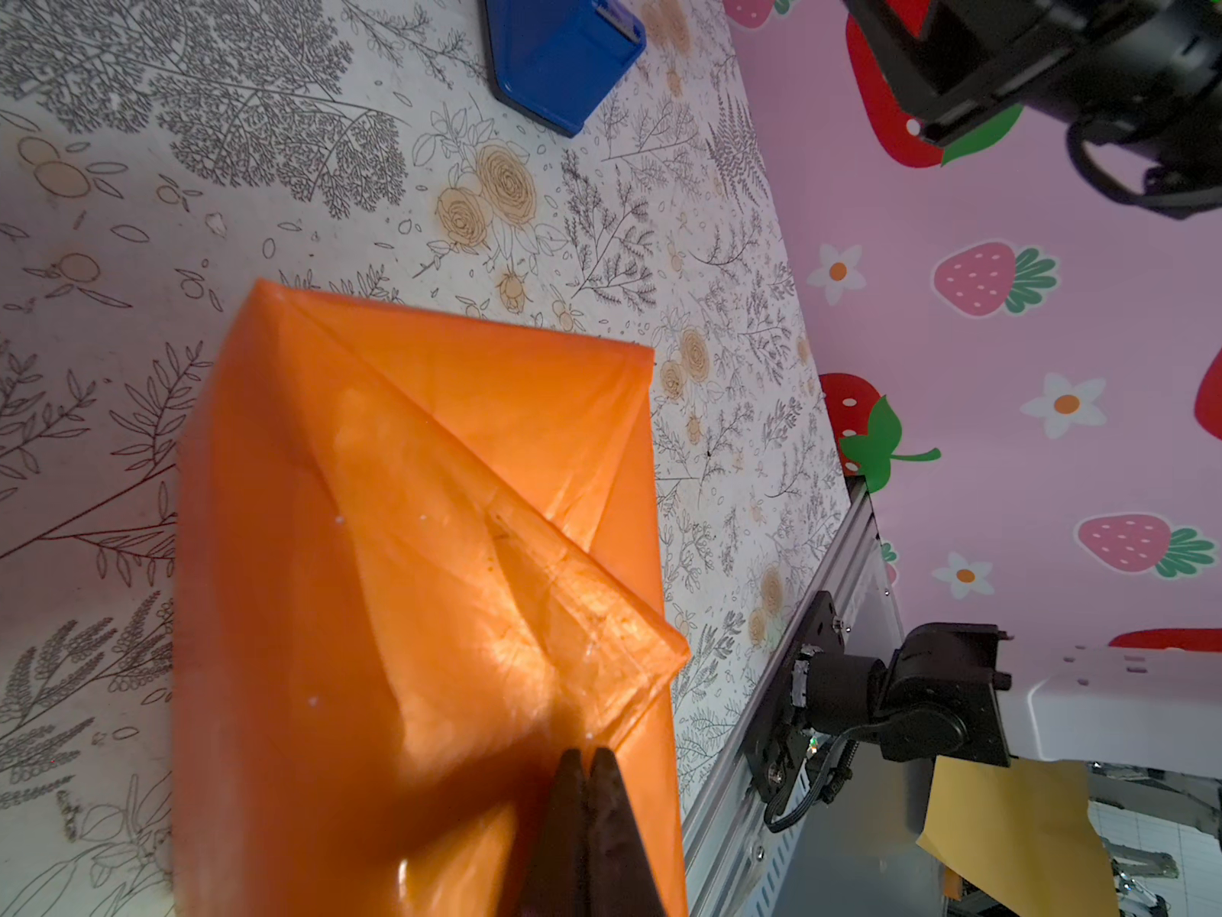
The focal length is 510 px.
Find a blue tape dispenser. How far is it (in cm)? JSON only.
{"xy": [561, 46], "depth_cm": 25.1}
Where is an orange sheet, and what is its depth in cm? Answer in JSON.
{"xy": [424, 628], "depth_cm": 7.7}
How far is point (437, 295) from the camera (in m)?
0.24
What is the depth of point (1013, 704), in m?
0.33
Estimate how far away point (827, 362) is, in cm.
63.7
